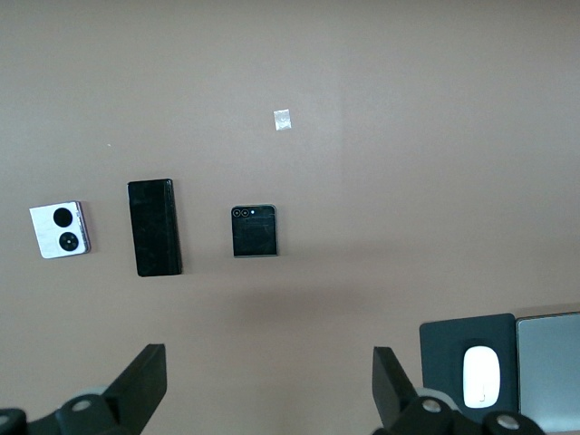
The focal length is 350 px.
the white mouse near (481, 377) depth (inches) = 23
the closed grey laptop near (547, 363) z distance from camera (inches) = 23
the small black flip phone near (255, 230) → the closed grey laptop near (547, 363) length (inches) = 21
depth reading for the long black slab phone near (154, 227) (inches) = 22
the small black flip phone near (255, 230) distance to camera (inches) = 23
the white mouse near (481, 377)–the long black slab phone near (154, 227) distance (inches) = 24
